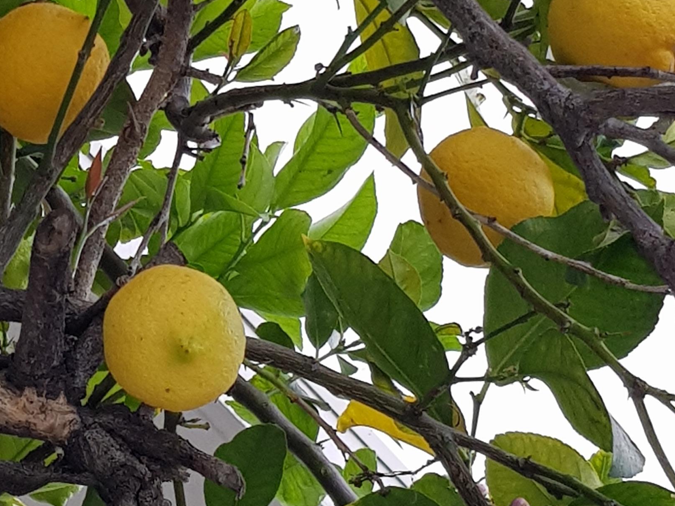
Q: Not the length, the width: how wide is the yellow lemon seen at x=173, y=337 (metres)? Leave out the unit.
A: 0.064
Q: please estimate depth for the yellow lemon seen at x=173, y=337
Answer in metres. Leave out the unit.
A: 0.818
